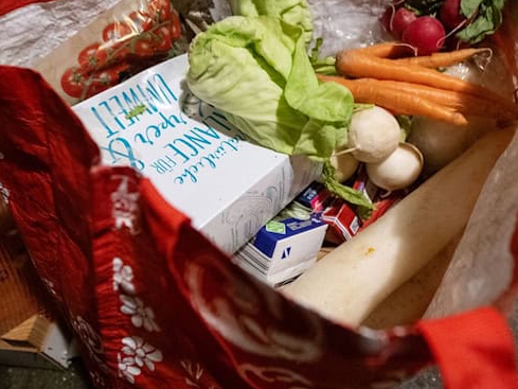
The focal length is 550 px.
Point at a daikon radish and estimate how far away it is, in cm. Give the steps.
Pixel: (399, 240)
Endpoints: (315, 310), (514, 129)
Size in pixels = √((514 - 315)² + (310 - 129)²) = 269 px
Actual size ≈ 21.6 cm
Distance = focal length × actual size / size in pixels = 550 × 21.6 / 269 = 44.2 cm
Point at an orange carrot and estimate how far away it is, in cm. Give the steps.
Pixel: (410, 75)
Endpoints: (338, 58), (510, 103)
Size in pixels = √((510 - 338)² + (103 - 58)²) = 178 px
Actual size ≈ 16.2 cm
Distance = focal length × actual size / size in pixels = 550 × 16.2 / 178 = 50.1 cm
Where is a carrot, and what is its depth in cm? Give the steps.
Pixel: (444, 99)
Endpoints: (338, 82), (516, 116)
Size in pixels = √((516 - 338)² + (116 - 82)²) = 181 px
Actual size ≈ 15.8 cm
Distance = focal length × actual size / size in pixels = 550 × 15.8 / 181 = 48.0 cm
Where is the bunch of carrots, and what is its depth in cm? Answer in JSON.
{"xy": [418, 83], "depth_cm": 49.3}
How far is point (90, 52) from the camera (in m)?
0.448
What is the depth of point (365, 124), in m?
0.467
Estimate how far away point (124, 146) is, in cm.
42.1
